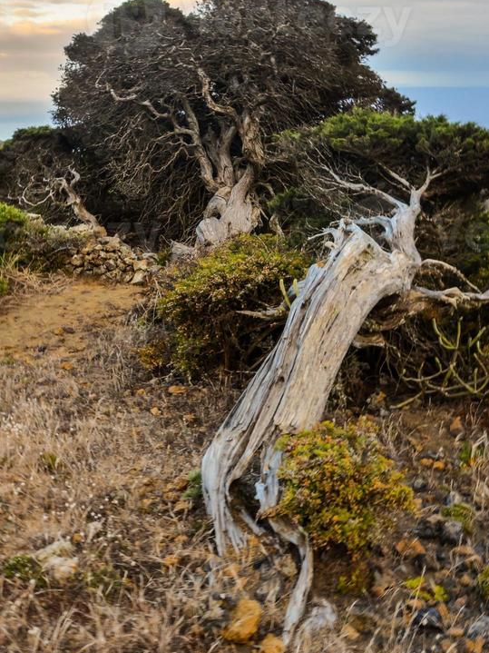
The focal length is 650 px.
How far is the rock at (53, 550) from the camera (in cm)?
402.7
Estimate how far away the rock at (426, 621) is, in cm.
380.5
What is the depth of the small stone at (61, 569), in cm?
387.9
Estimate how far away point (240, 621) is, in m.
3.535
